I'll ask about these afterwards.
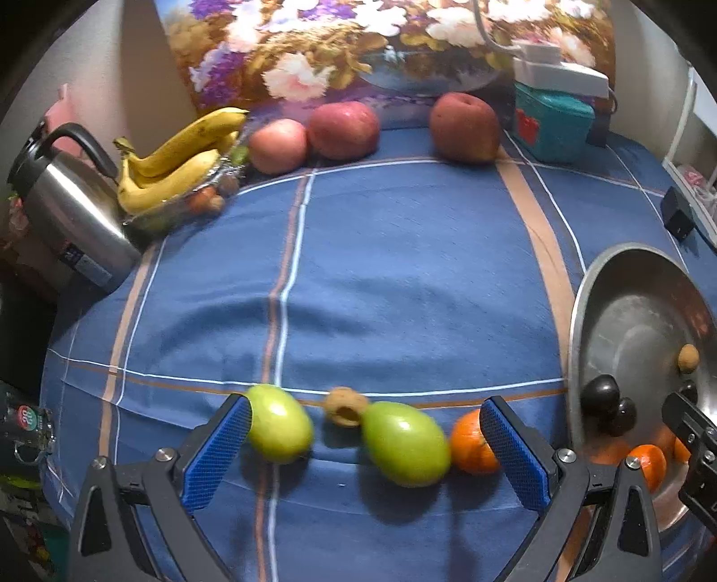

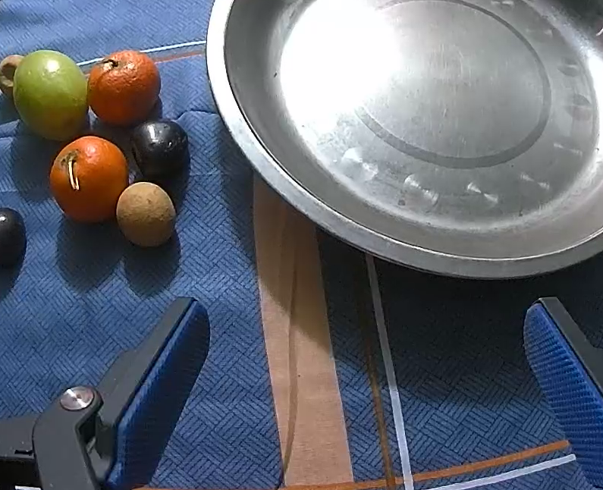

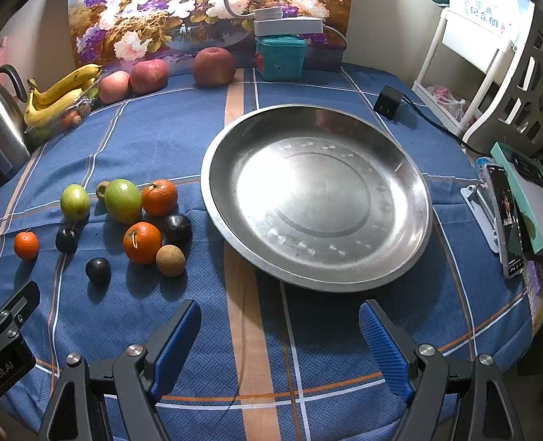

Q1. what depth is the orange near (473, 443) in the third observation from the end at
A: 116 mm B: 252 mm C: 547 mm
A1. A

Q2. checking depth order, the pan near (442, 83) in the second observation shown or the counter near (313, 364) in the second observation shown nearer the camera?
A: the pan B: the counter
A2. B

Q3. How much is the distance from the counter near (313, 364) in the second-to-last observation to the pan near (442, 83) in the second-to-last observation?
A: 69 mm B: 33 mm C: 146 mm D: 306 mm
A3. C

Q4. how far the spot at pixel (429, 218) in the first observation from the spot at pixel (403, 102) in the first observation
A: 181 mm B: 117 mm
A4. A

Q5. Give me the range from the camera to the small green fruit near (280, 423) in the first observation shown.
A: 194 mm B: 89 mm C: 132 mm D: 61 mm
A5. C

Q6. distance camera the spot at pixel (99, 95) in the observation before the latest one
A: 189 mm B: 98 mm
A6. A

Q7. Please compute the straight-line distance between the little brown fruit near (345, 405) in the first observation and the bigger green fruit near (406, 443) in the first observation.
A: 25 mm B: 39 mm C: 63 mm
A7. B

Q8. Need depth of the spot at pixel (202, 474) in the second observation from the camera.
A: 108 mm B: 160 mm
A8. B

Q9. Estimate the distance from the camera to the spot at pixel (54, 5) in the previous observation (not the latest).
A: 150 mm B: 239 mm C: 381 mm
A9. B

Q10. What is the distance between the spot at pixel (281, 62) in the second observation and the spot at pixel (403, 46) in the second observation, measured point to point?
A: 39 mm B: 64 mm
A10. B

